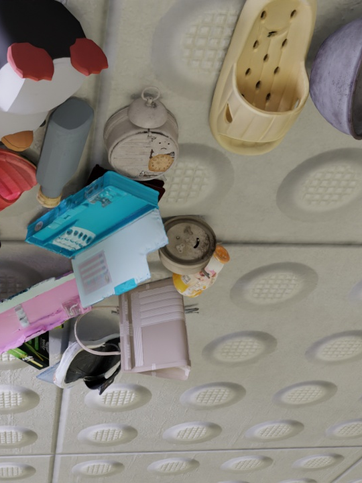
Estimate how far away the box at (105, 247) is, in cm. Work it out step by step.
Edges: (26, 237), (167, 241)
Actual size ≈ 21.3 cm
Apparent size = √((167 - 26)² + (241 - 237)²) = 141 px
Focal length ≈ 620 px
Depth = focal length × actual size / apparent size = 620 × 21.3 / 141 = 93.7 cm
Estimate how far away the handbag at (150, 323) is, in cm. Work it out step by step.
Edges: (159, 279), (159, 377)
Actual size ≈ 17.5 cm
Apparent size = 377 - 279 = 98 px
Depth = focal length × actual size / apparent size = 620 × 17.5 / 98 = 110.7 cm
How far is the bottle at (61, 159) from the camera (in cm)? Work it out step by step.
Edges: (77, 97), (46, 207)
Actual size ≈ 15.6 cm
Apparent size = √((77 - 46)² + (207 - 97)²) = 114 px
Depth = focal length × actual size / apparent size = 620 × 15.6 / 114 = 84.8 cm
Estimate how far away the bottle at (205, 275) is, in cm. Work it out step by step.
Edges: (176, 290), (229, 255)
Actual size ≈ 10.9 cm
Apparent size = √((229 - 176)² + (290 - 255)²) = 64 px
Depth = focal length × actual size / apparent size = 620 × 10.9 / 64 = 105.6 cm
